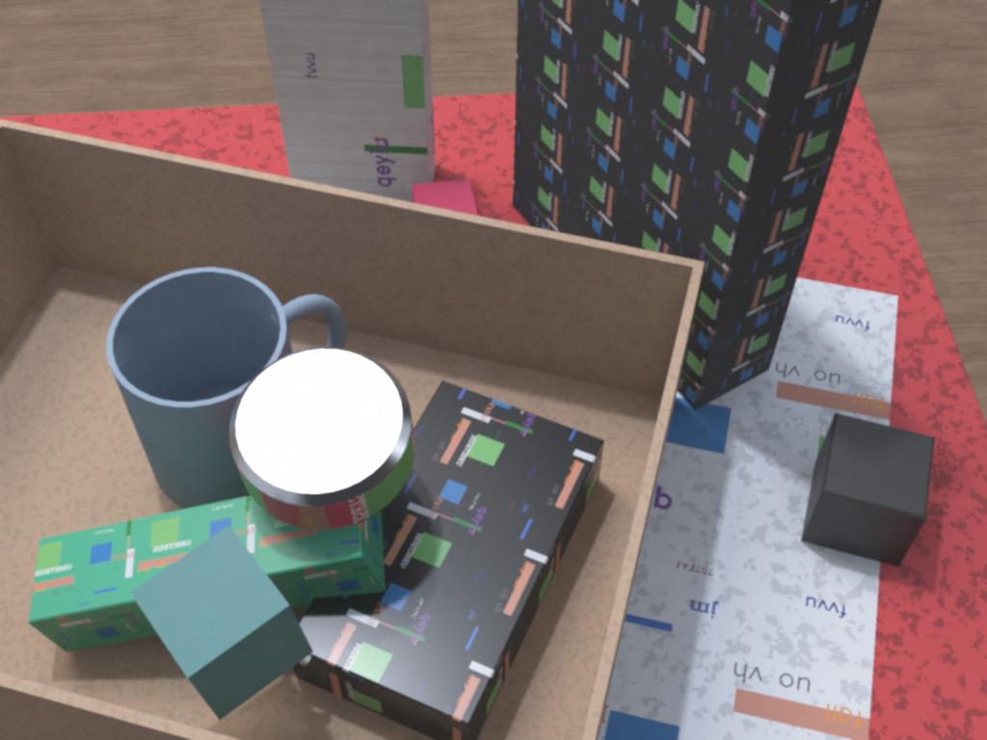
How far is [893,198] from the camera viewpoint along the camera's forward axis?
2.709 ft

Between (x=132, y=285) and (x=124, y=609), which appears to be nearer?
(x=124, y=609)

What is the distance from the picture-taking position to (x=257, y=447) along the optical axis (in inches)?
22.24

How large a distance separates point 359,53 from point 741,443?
1.044 feet

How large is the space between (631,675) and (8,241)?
43.2 centimetres

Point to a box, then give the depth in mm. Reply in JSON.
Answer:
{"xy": [457, 566], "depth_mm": 611}

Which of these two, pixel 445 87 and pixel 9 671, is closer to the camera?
pixel 9 671

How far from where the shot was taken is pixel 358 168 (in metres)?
0.80

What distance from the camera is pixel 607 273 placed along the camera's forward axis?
649 mm

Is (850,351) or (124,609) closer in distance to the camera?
(124,609)

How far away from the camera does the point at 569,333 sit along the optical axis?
2.288 ft

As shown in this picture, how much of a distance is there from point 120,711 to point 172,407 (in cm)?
15.6

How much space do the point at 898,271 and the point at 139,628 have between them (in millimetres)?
506

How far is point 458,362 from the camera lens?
0.74 m

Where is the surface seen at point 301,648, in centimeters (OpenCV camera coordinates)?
(-8.5, 12.3, 54.4)

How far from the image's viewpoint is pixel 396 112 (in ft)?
2.49

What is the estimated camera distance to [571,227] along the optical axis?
756 mm

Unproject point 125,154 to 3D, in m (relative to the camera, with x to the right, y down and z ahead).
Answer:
(-0.202, -0.119, 0.678)
